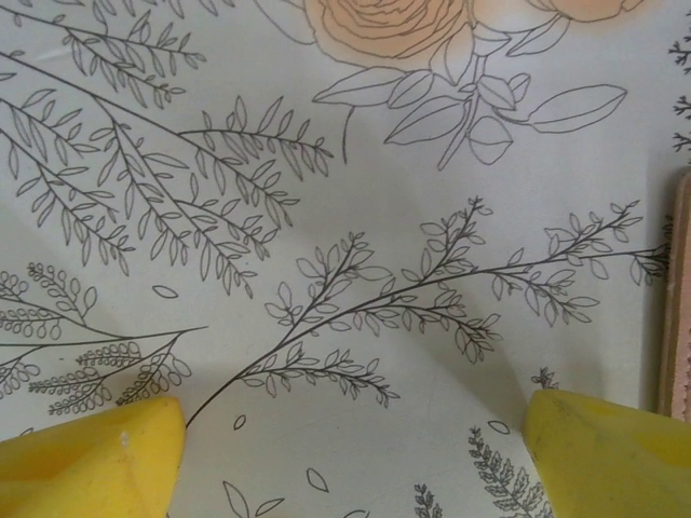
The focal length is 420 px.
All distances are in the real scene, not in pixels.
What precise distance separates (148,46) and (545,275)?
98 millimetres

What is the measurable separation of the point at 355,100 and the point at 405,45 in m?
0.015

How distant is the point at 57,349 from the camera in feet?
0.313

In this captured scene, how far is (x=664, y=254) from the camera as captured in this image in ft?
0.291

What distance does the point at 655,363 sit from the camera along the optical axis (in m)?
0.091

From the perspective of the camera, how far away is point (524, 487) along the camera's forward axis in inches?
3.71

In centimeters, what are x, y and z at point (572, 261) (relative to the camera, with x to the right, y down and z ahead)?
(4.8, 0.0, 9.0)

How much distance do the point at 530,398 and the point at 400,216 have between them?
50 millimetres

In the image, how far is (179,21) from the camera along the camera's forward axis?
0.290 feet

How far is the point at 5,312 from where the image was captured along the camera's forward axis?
95 mm

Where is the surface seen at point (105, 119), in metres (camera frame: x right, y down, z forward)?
(-0.053, -0.031, 0.091)

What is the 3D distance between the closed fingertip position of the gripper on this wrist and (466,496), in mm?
32

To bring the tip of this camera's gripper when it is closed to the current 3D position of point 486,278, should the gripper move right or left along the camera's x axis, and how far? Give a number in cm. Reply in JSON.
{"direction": "right", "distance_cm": 2.8}

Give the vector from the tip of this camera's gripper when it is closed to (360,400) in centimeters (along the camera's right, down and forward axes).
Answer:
(0.1, -0.3, 0.0)

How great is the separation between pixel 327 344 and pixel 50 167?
73mm

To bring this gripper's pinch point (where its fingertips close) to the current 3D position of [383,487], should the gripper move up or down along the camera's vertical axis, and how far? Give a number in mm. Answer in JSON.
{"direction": "down", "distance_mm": 18}

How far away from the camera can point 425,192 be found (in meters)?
0.089

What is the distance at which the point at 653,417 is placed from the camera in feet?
0.245

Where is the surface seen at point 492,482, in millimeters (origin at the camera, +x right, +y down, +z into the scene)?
(33, 51, 94)

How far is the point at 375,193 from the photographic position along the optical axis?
0.090 m

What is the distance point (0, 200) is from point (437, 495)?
0.119m

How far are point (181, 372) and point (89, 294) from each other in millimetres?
27
